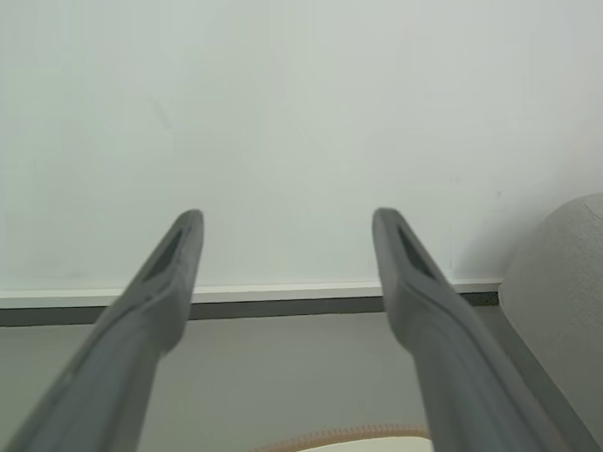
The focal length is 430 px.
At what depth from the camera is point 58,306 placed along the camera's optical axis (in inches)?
25.33

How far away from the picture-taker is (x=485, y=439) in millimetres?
71

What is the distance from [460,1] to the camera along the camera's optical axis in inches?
20.22

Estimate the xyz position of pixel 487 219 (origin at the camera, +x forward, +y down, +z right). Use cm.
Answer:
(75.5, -1.2, 32.3)

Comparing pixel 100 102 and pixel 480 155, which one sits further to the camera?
pixel 480 155

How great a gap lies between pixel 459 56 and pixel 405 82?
0.08m

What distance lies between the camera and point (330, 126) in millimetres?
575

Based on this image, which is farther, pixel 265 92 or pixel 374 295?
pixel 374 295

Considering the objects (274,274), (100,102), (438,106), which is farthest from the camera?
(274,274)

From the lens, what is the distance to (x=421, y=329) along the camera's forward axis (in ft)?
0.30

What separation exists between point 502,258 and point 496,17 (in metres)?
0.46

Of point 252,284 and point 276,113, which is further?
point 252,284

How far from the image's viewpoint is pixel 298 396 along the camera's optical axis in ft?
2.15

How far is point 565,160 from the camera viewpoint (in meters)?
0.72

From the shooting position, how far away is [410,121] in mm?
600

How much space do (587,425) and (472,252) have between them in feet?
1.02

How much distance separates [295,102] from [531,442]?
514 mm

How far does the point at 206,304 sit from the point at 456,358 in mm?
676

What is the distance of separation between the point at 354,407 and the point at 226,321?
0.25m

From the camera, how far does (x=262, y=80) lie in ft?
1.69

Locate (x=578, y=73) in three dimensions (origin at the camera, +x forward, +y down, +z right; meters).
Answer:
(0.620, -0.226, 0.413)

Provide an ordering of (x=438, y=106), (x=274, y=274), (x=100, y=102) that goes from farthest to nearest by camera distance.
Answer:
(x=274, y=274)
(x=438, y=106)
(x=100, y=102)

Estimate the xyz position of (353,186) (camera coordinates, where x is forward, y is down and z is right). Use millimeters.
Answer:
(645, -60, 79)
